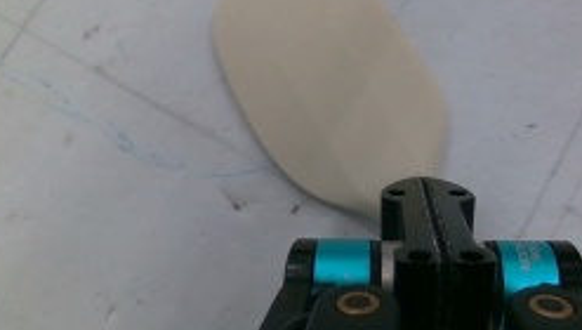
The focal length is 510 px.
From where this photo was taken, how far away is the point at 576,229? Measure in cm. About 10.7 centimetres from the camera.
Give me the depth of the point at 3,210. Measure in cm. The point at 3,210 sits about 12.8 centimetres away.
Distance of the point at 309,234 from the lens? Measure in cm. About 11.6 centimetres.
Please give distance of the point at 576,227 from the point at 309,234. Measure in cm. My estimate is 6.1 centimetres.
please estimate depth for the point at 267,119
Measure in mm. That's 122 millimetres.
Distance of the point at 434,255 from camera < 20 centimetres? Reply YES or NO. YES
